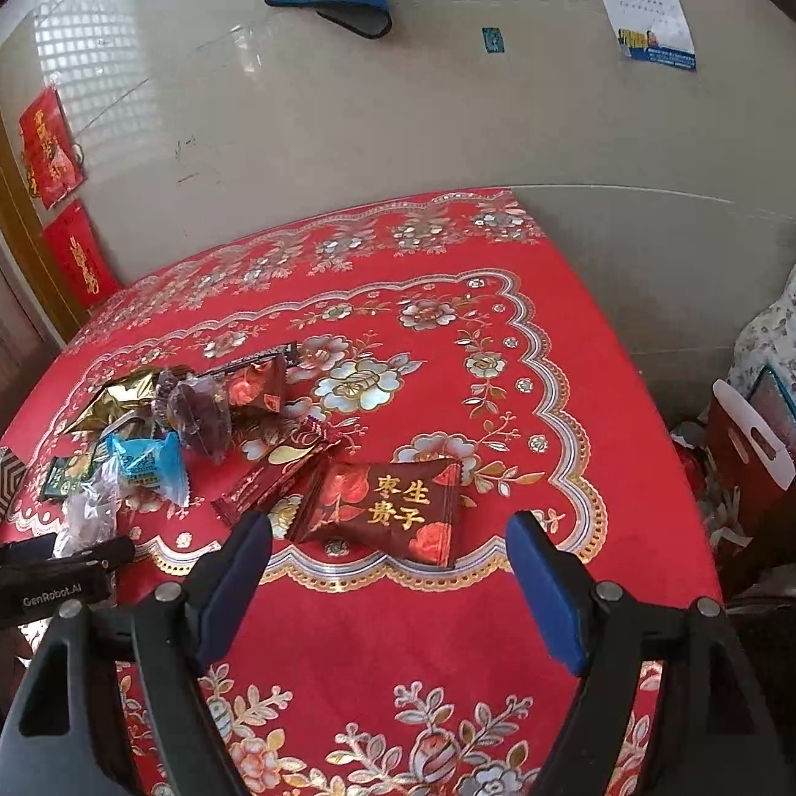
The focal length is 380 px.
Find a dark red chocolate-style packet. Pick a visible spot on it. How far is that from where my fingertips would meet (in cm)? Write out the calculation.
Where the fingertips would meet: pixel (391, 517), depth ≈ 12.9 cm
Dark red chocolate-style packet: pixel (397, 509), depth ≈ 16.7 cm
Forward = object depth - fingertip depth = 16.7 - 12.9 = 3.8 cm
Right of the fingertips ≈ 0.3 cm
Down from the fingertips ≈ 0.7 cm
Total distance = √(forward² + right² + down²) = √(3.8² + 0.3² + 0.7²) = 3.9 cm
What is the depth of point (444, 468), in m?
0.180
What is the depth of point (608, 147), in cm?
43.6
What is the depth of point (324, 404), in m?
0.253
